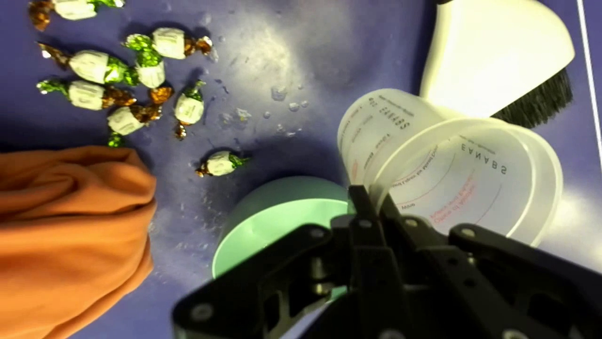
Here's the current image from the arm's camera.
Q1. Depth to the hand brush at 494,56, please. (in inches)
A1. About 11.2 in from the camera.

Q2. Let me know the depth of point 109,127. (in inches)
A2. It's roughly 11.2 in from the lens.

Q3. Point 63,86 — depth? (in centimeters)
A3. The depth is 25.4 cm.

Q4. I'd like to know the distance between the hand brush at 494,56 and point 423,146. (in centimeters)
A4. It comes to 19.3 cm.

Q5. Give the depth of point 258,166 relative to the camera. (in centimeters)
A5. It's 33.7 cm away.

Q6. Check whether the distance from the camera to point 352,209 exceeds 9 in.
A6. no

